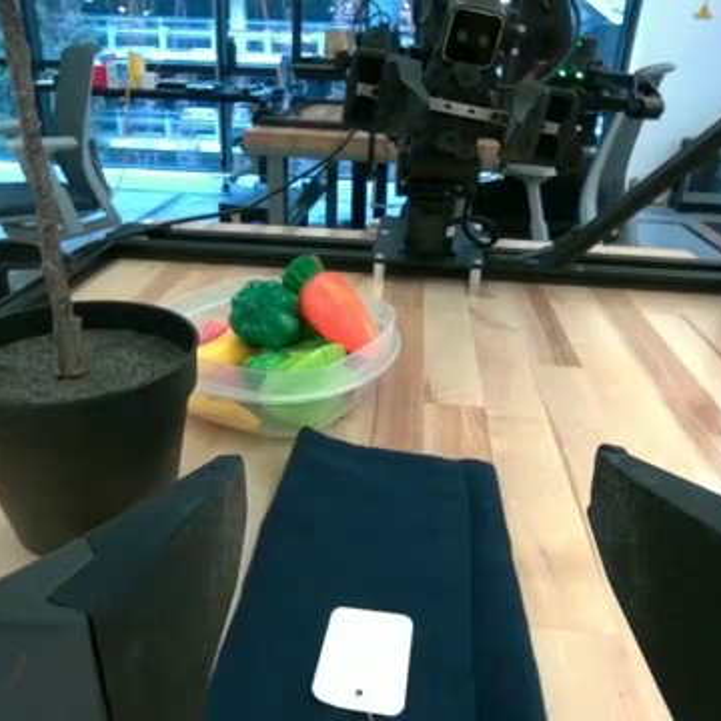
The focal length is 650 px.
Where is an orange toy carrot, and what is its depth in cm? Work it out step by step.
Pixel: (331, 303)
Edge pixels: (311, 279), (360, 345)
Size in pixels = √((360 − 311)² + (345 − 279)²) = 82 px
Physical size ≈ 5.8 cm
Distance from the camera = focal length × physical size / size in pixels = 650 × 5.8 / 82 = 46.0 cm
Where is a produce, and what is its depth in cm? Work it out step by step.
Pixel: (263, 319)
Edge pixels: (231, 315), (297, 315)
Size in pixels = 297 − 231 = 66 px
Physical size ≈ 4.7 cm
Distance from the camera = focal length × physical size / size in pixels = 650 × 4.7 / 66 = 46.3 cm
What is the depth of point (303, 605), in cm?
28.4
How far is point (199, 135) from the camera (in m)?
4.25
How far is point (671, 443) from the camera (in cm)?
43.6
